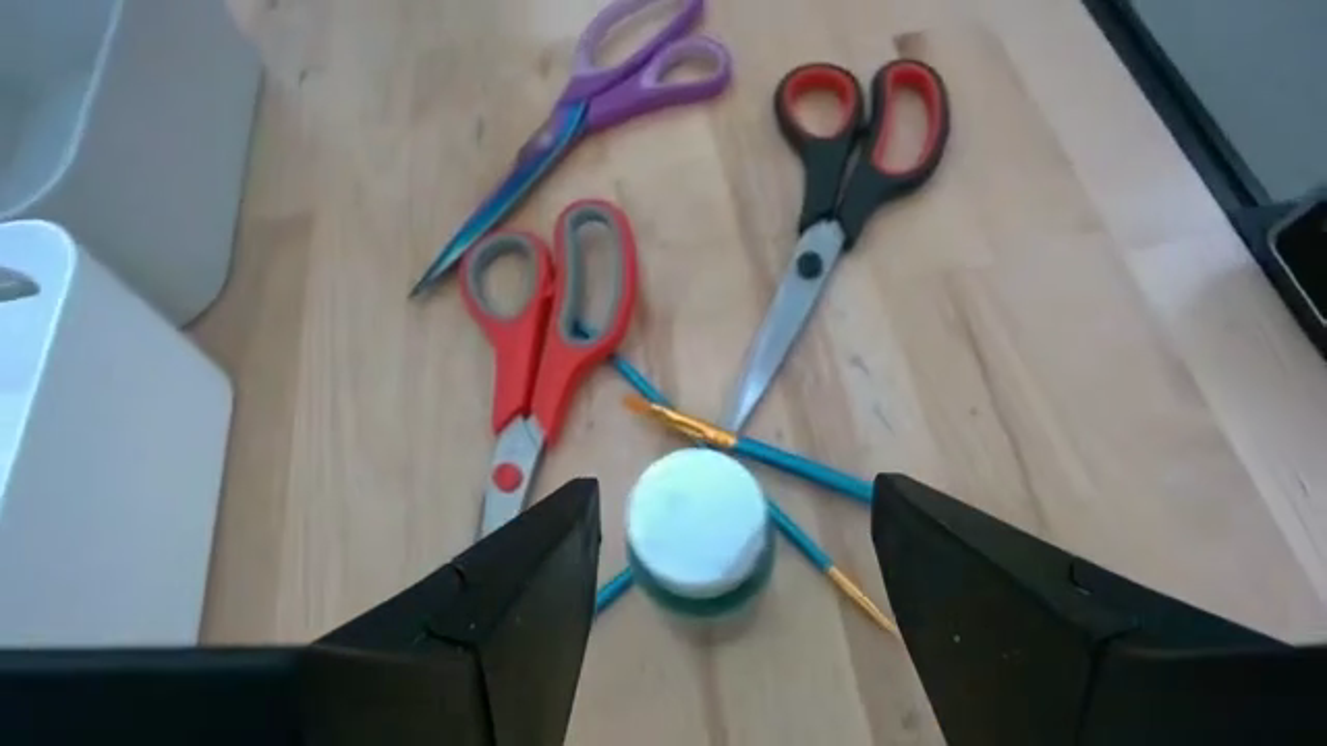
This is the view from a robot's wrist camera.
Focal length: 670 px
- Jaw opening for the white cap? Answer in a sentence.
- A grasp on the white cap requires a jaw opening of about 1.1 inches.
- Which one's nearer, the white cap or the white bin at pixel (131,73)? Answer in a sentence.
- Looking at the white cap and the white bin at pixel (131,73), the camera sits closer to the white cap.
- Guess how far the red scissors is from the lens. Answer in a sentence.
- The camera is separated from the red scissors by 9.8 inches.
